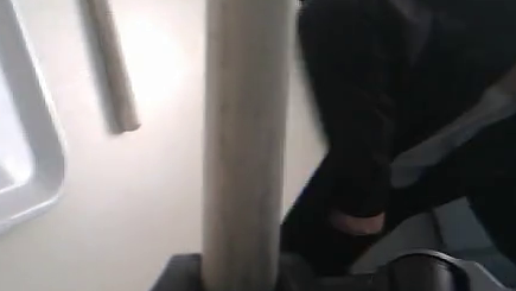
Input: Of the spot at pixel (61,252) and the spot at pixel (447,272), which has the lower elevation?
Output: It's the spot at pixel (61,252).
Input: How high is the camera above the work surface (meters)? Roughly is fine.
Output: The camera is at 0.26 m.
